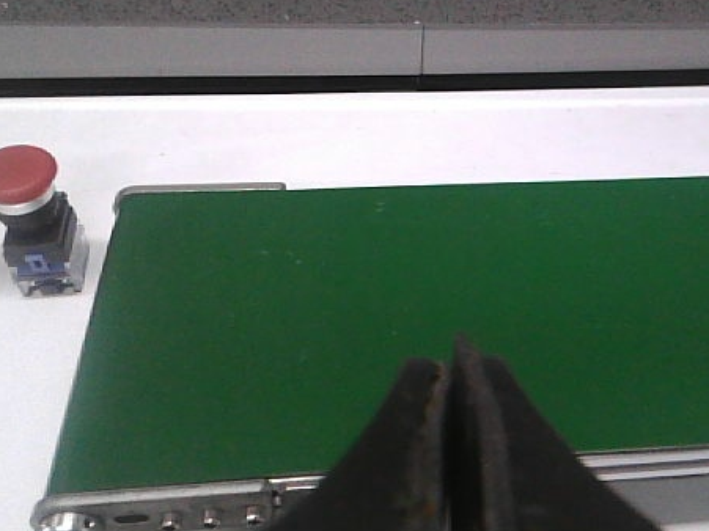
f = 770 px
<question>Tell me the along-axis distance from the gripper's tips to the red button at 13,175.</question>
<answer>256 millimetres</answer>
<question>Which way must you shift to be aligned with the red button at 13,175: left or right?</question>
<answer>Left</answer>
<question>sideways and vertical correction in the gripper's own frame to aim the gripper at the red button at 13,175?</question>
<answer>199 millimetres to the left; 30 millimetres down</answer>
